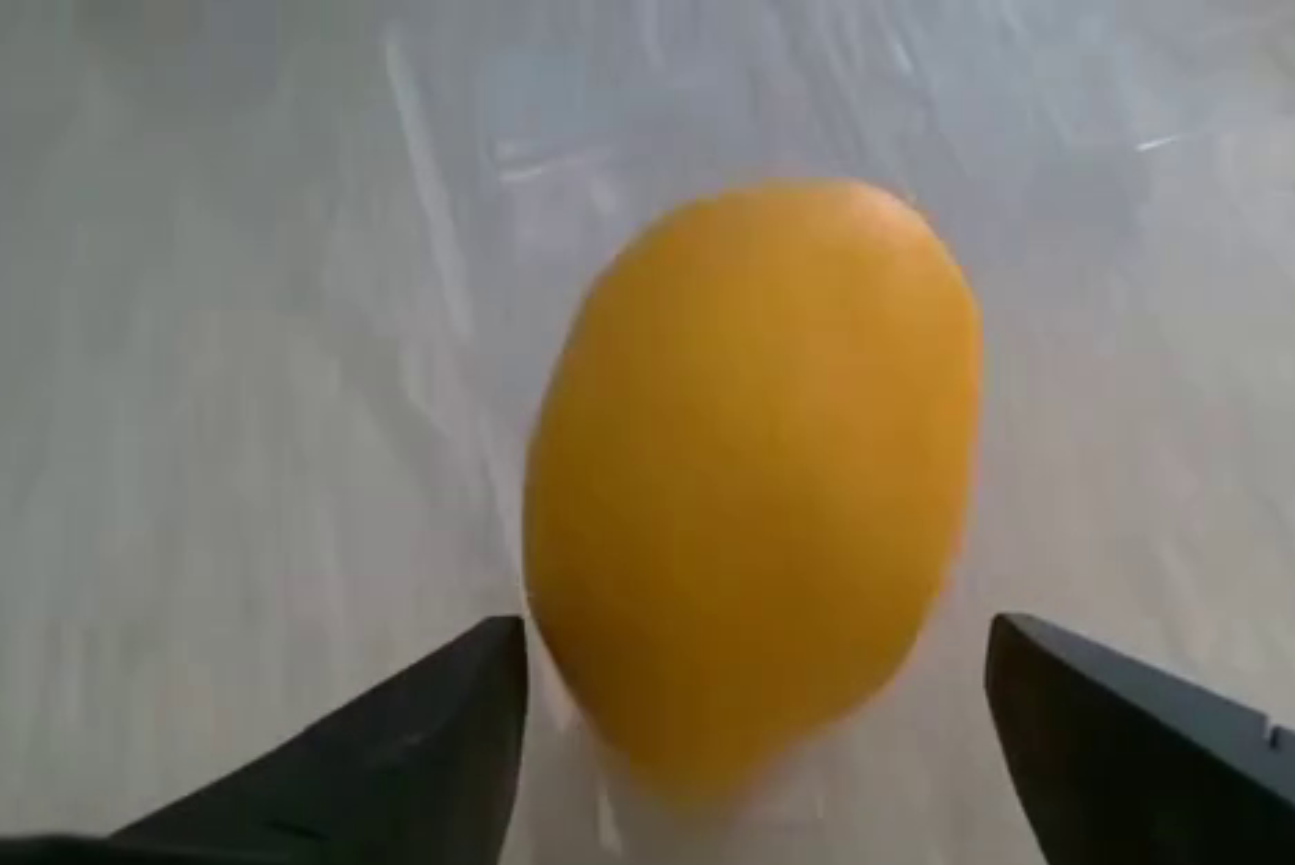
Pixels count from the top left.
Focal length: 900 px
Q: Let's figure out how wide the yellow toy lemon is.
A: 5 cm
Q: how long the yellow toy lemon is?
A: 7 cm
